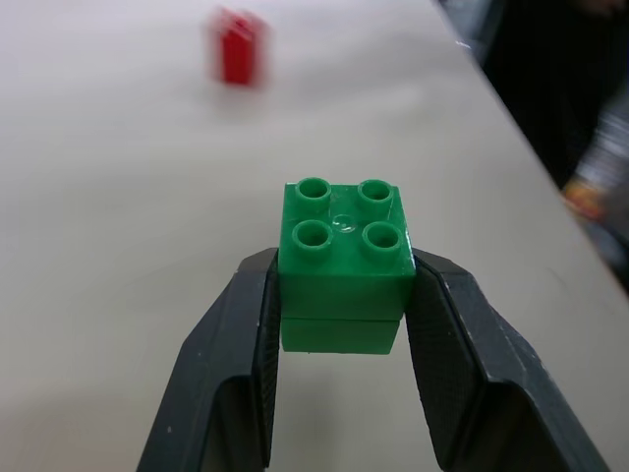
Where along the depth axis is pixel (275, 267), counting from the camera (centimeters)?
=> 9.1
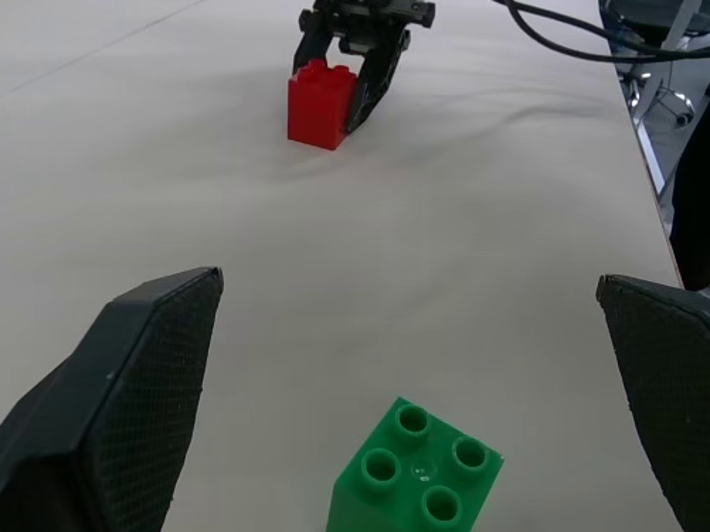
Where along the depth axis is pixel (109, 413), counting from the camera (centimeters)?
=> 6.2
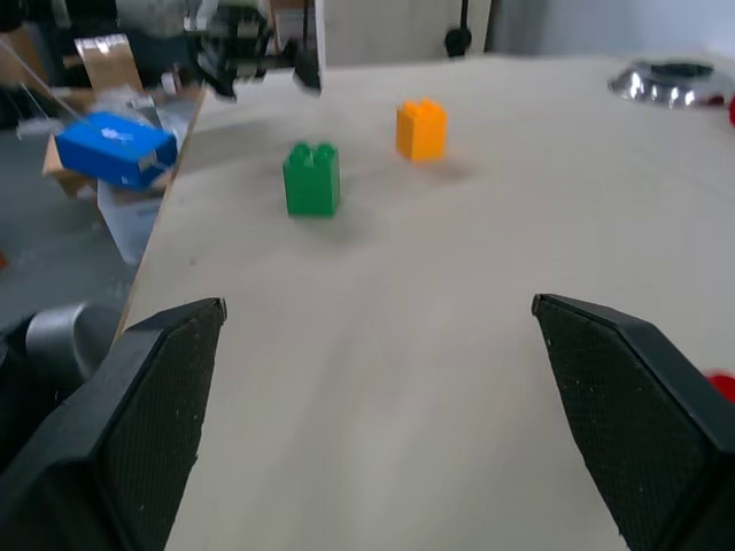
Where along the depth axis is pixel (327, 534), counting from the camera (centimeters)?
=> 15.0
